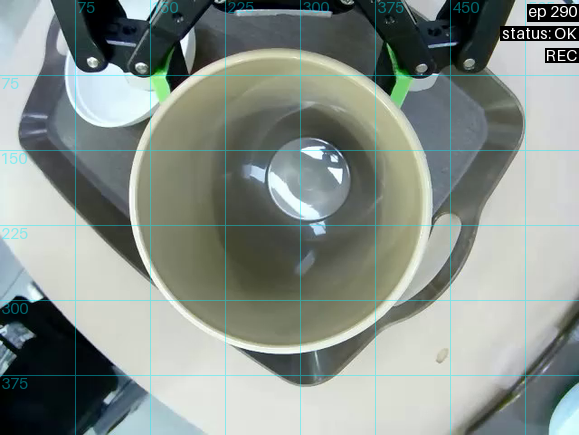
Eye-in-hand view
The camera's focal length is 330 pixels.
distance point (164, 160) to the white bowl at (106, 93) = 189 mm.
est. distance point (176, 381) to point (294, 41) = 339 mm.
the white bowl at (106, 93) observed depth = 231 mm.
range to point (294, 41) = 229 mm.
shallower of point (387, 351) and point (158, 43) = Point (158, 43).
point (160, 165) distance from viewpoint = 98 mm.
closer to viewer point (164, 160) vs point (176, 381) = Point (164, 160).
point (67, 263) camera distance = 298 mm.
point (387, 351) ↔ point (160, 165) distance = 250 mm.
